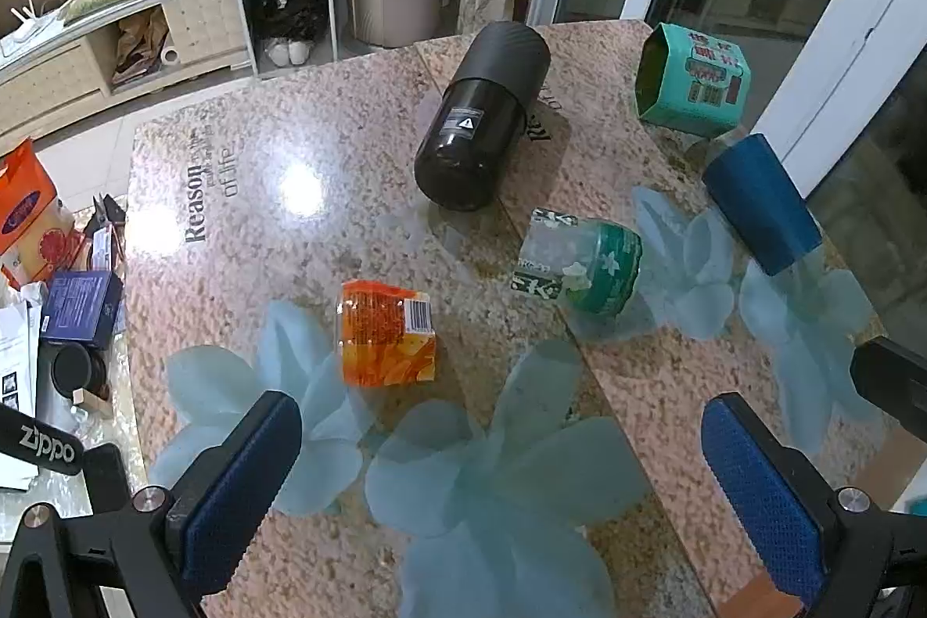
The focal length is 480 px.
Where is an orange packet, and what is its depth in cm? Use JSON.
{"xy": [386, 334], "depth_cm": 25.8}
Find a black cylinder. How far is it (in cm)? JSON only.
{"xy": [494, 87], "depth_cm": 36.0}
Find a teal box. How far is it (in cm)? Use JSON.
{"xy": [690, 77], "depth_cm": 40.4}
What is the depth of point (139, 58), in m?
1.316
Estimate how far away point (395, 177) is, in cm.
39.3
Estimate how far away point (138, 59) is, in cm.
131.5
